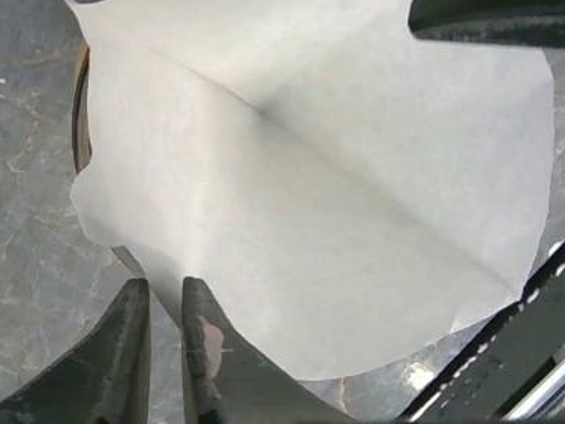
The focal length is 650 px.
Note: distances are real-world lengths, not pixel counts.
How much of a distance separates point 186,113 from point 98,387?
0.286ft

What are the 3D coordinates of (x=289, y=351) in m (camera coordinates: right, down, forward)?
(0.001, 0.034, 0.161)

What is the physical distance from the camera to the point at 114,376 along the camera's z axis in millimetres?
85

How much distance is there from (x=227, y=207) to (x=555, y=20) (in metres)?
0.085

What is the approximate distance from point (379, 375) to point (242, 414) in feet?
1.113

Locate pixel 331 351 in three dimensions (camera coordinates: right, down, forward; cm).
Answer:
(1.1, 3.4, 16.3)

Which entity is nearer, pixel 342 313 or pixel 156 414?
pixel 342 313

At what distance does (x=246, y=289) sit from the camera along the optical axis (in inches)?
6.42

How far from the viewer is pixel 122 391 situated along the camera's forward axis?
8.1 cm

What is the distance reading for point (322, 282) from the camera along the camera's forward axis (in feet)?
0.552

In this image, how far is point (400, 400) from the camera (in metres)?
0.408

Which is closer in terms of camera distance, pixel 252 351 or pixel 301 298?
pixel 252 351

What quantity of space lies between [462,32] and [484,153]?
4.7 cm

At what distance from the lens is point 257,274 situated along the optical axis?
6.50 inches

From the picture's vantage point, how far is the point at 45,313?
345 millimetres

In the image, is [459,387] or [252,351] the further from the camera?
[459,387]

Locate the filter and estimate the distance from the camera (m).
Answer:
[304, 149], 0.180 m

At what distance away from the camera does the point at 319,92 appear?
17.5 cm
